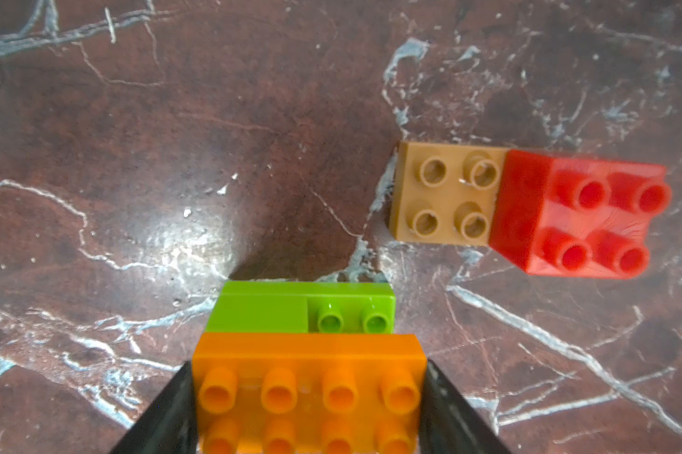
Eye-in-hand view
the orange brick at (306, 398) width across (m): 0.03
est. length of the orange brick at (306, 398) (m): 0.06
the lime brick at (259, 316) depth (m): 0.10
